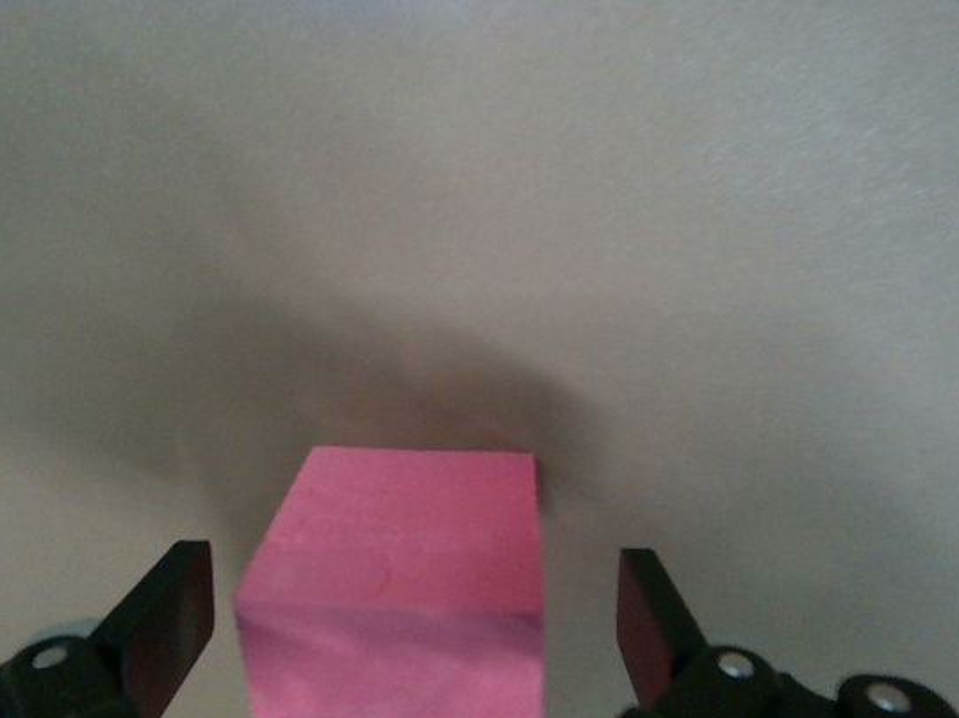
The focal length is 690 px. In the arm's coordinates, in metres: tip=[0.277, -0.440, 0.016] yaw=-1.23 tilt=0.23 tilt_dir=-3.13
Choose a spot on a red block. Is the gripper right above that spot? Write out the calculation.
Red block: pixel (391, 610)
Spot straight below the gripper: (416, 582)
Gap right in the picture ≈ 0.000 m
Gap up in the picture ≈ 0.022 m (measured in the arm's xy plane; from this camera angle, the point appears below the landing spot)
Picture right, in the arm's axes = (cos(yaw), sin(yaw)) = (cos(-1.23), sin(-1.23)) = (0.334, -0.942)
Picture up, in the arm's axes = (-sin(yaw), cos(yaw)) = (0.942, 0.334)
Move = gap right · picture right + gap up · picture up = 0.000 · (0.334, -0.942) + 0.022 · (0.942, 0.334) = (0.021, 0.007) m
Goal = tip + move = (0.277, -0.440) + (0.021, 0.007) = (0.298, -0.433) m
Length of the move = √(0.021² + 0.007²) = 0.022 m
Lined up (within 0.02 m)? 0.022 ≥ 0.02, so no
